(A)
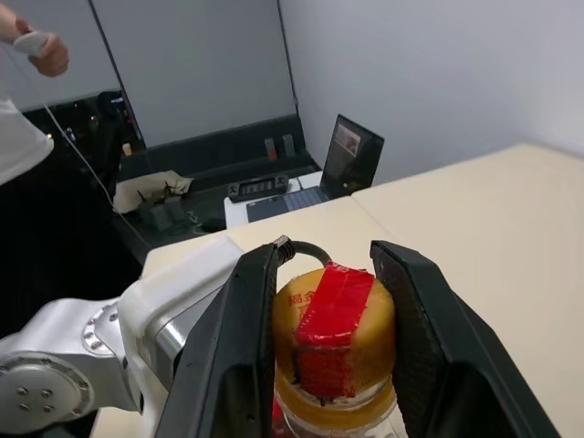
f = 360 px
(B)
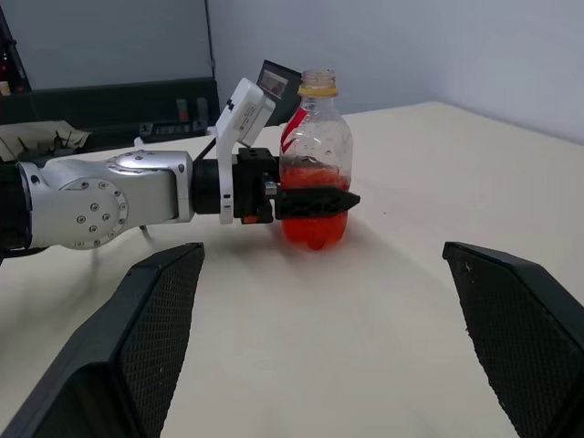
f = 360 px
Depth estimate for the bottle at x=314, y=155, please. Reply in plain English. Around 31.0 cm.
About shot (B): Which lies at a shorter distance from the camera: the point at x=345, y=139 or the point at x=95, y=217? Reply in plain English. The point at x=95, y=217 is nearer.
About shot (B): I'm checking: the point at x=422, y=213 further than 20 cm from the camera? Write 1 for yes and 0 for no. 1
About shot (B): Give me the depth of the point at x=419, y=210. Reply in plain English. Approximately 42.8 cm.
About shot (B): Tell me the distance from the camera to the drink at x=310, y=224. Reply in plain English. Roughly 34.4 cm from the viewpoint.
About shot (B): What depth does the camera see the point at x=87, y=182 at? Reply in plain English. That's 25.9 cm.
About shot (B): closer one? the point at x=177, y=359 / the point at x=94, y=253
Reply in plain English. The point at x=177, y=359 is nearer the lens.
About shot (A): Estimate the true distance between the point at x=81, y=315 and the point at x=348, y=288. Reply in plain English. The distance is about 21.0 cm.
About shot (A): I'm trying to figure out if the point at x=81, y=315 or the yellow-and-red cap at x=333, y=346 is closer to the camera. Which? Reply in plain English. That's the yellow-and-red cap at x=333, y=346.
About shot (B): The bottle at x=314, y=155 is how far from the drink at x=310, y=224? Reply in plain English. Close to 6.9 cm.
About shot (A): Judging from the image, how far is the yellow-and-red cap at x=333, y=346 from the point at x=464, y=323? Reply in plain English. Roughly 2.4 cm in a straight line.
